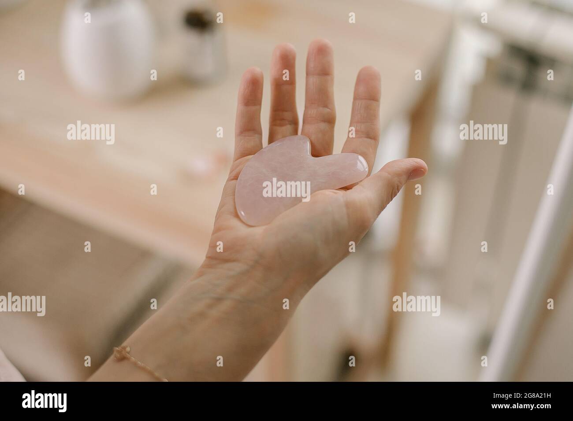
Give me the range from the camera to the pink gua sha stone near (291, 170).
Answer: Roughly 516 millimetres
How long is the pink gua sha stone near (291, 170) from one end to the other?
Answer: Roughly 78 millimetres
